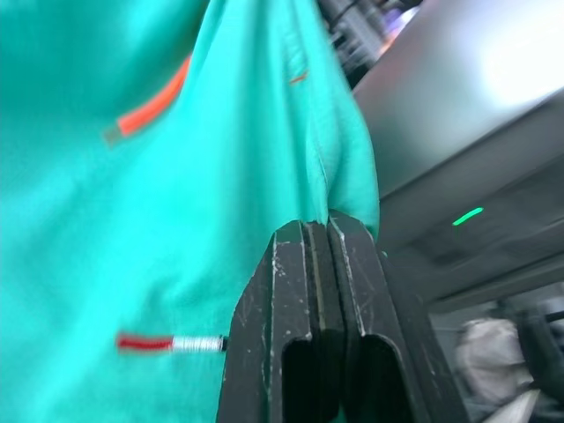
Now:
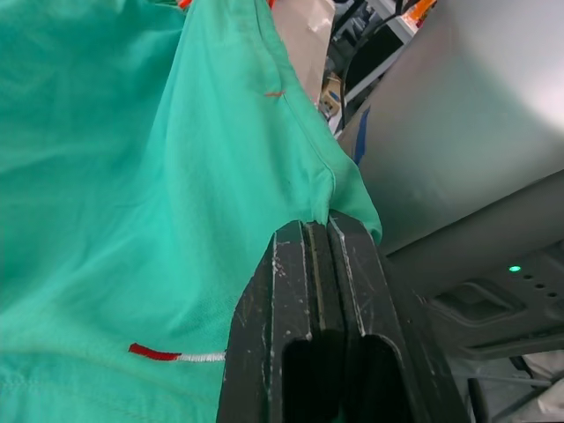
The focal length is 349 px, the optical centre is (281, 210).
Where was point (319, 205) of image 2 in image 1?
moved
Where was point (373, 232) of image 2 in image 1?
on the gripper
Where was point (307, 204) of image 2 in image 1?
moved
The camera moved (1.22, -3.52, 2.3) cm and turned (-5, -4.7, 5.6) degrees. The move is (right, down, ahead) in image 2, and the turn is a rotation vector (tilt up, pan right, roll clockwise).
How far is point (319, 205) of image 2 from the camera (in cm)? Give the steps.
In image 1: it moved, so can't triangulate
Depth ~ 9.3 cm
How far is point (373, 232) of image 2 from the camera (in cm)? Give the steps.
In image 1: it moves with the camera, so can't triangulate
Depth ~ 9.7 cm
